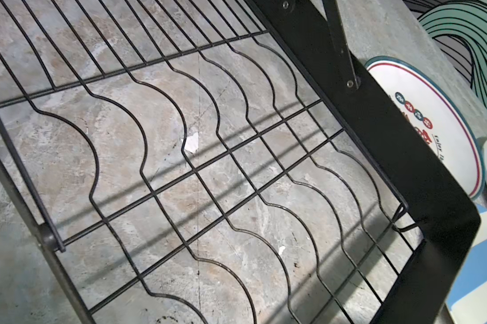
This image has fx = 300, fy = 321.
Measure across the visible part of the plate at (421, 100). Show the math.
Real span ≈ 19.4 cm
Opposite edges: (384, 56), (483, 177)
Span in pixels = √((483 - 384)² + (177 - 56)²) = 156 px
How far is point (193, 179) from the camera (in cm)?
22.4
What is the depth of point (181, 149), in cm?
22.9
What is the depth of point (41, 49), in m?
0.216
